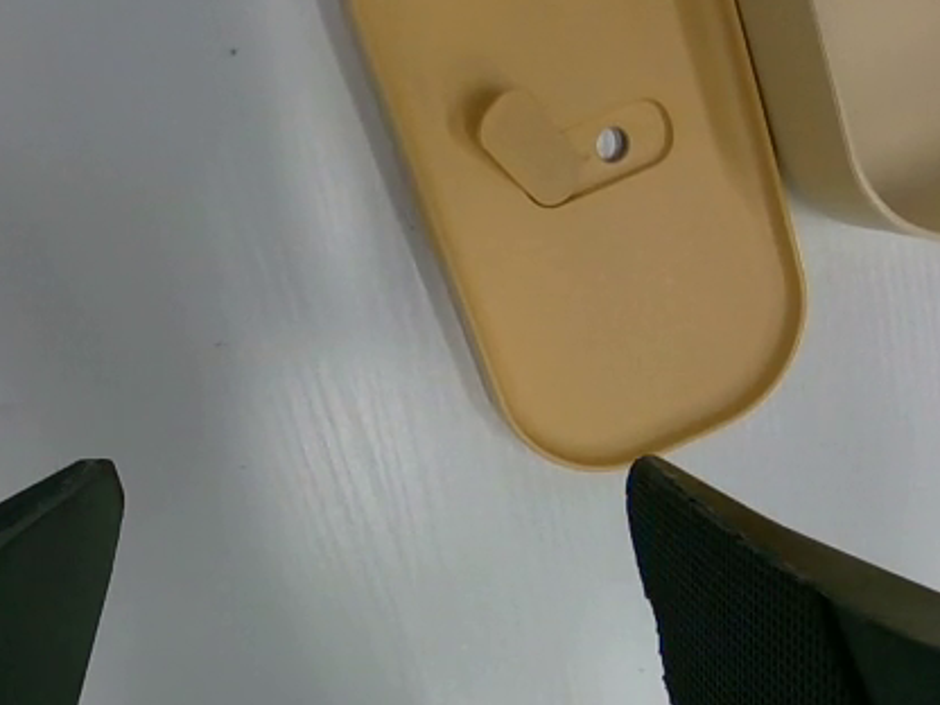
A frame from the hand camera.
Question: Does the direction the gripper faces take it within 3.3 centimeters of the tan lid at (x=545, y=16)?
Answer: No.

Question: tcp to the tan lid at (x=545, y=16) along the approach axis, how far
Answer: 14.6 centimeters or so.

